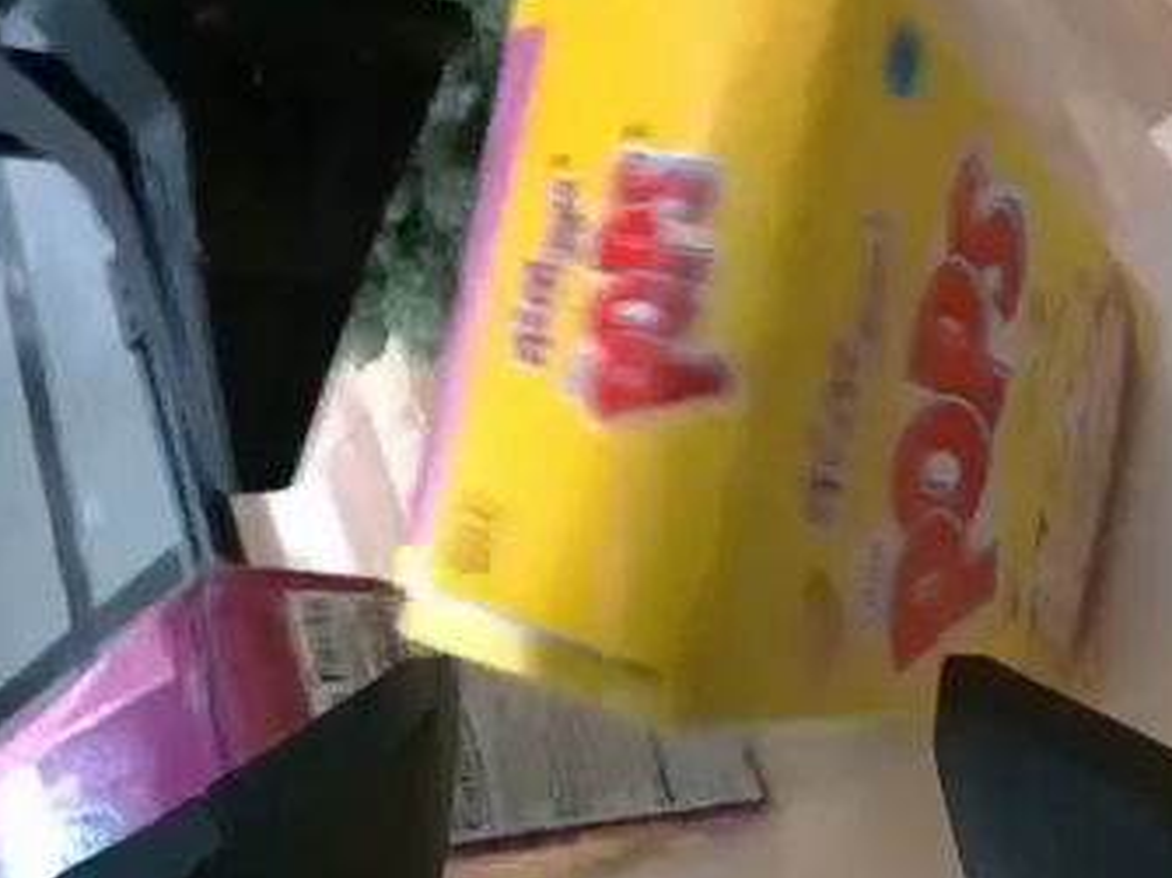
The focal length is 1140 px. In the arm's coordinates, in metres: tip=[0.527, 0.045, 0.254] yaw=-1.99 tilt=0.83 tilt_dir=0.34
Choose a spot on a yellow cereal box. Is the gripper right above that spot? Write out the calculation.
Yellow cereal box: pixel (785, 379)
Spot straight below the gripper: (713, 710)
Offset right in the image ≈ 0.013 m
Offset up in the image ≈ 0.029 m
Image right, in the arm's axes = (cos(yaw), sin(yaw)) = (cos(-1.99), sin(-1.99)) = (-0.407, -0.913)
Image up, in the arm's axes = (-sin(yaw), cos(yaw)) = (0.913, -0.407)
Move = offset right × image right + offset up × image up = 0.013 × (-0.407, -0.913) + 0.029 × (0.913, -0.407) = (0.021, -0.024) m
Target = tip + move = (0.527, 0.045) + (0.021, -0.024) = (0.548, 0.021) m
Length of the move = √(0.021² + (-0.024)²) = 0.032 m
Lined up (within 0.02 m)? 0.032 ≥ 0.02, so no
